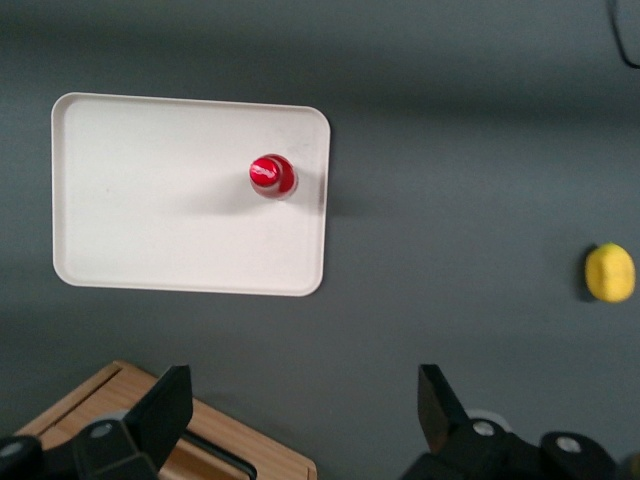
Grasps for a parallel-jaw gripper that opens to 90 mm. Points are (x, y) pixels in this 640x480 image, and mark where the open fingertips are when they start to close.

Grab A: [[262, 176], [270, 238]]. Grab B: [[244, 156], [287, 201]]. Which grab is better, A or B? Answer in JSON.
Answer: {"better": "B", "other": "finger_hits_object"}

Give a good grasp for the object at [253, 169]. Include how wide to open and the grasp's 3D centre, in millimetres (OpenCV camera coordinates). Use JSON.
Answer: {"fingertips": [[238, 178], [300, 179]], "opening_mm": 69, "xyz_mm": [-61, -68, 426]}

